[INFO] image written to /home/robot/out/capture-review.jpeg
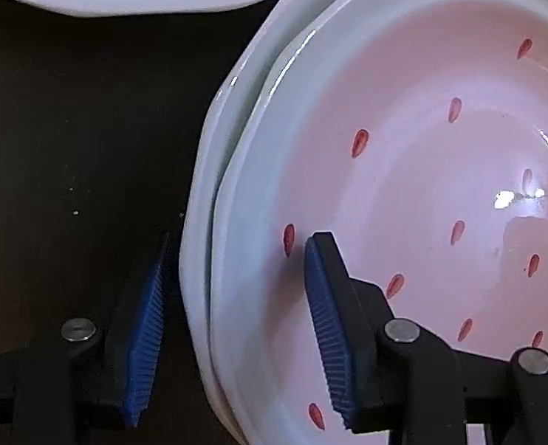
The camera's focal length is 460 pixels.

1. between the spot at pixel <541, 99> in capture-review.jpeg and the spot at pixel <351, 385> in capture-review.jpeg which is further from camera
The spot at pixel <541, 99> in capture-review.jpeg.
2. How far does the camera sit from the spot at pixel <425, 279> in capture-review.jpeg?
5.8 inches.
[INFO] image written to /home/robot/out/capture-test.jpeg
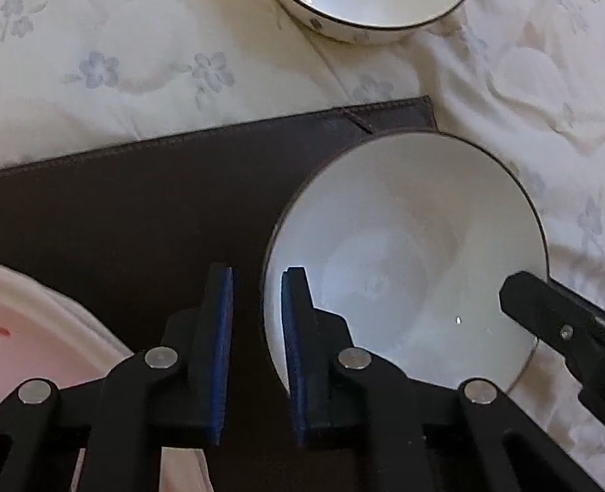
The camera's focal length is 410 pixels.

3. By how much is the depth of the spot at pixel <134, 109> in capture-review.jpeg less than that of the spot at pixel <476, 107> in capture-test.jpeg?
2.7 inches.
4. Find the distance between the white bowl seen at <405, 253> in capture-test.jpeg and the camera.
6.3 inches.
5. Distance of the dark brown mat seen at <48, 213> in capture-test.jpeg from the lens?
6.2 inches.
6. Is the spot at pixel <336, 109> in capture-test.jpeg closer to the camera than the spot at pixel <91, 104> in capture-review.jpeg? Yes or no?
No.
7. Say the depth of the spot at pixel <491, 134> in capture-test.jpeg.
7.4 inches.
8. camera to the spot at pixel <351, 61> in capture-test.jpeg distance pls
7.3 inches.
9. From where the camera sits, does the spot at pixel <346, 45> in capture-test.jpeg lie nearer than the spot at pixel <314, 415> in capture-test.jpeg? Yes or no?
No.
